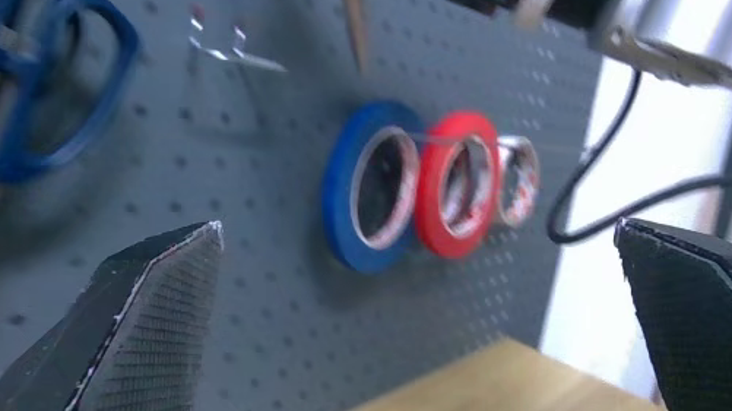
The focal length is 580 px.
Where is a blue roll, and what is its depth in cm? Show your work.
Pixel: (379, 122)
Edges: (362, 272), (377, 103)
Apparent span = sqrt((377 - 362)**2 + (272 - 103)**2) = 170 px
True span ~ 10.9 cm
Depth = focal length * true span / apparent span = 580 * 10.9 / 170 = 37.2 cm
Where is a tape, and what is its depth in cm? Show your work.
Pixel: (463, 130)
Edges: (450, 258), (466, 111)
Apparent span = sqrt((466 - 450)**2 + (258 - 111)**2) = 148 px
True span ~ 11.2 cm
Depth = focal length * true span / apparent span = 580 * 11.2 / 148 = 43.9 cm
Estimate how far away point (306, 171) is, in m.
0.35
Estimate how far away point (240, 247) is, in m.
0.33
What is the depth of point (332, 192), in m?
0.35
